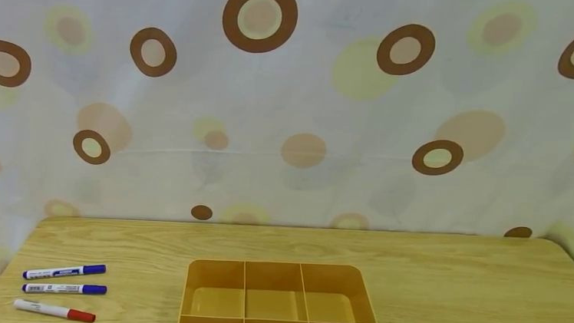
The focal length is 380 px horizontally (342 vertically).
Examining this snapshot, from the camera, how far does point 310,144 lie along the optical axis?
665mm

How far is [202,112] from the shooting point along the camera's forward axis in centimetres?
61.1

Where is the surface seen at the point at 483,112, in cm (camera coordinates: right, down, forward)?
(28.4, -7.8, 64.8)

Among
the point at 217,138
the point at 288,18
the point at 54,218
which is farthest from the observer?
the point at 54,218

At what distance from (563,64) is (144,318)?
711 millimetres

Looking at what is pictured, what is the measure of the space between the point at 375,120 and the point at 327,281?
0.940ft

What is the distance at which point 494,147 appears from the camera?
683mm

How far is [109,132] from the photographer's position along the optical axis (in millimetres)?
614

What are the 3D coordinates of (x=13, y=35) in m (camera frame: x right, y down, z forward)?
(-0.381, -0.199, 0.482)

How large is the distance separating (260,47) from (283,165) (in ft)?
0.76

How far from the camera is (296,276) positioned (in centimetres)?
56.7

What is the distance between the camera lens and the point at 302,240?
73.3 centimetres

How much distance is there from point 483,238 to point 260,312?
0.46 metres

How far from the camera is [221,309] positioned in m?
0.58

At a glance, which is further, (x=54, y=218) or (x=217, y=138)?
(x=54, y=218)

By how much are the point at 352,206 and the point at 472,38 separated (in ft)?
1.13

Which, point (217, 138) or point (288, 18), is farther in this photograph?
point (217, 138)

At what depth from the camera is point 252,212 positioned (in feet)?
2.47

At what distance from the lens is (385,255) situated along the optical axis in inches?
28.32

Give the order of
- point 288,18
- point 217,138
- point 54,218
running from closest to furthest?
point 288,18 < point 217,138 < point 54,218

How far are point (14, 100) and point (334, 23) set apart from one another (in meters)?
0.49

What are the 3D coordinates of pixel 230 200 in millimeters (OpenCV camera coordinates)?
(-109, 83, 732)

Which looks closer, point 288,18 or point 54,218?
point 288,18
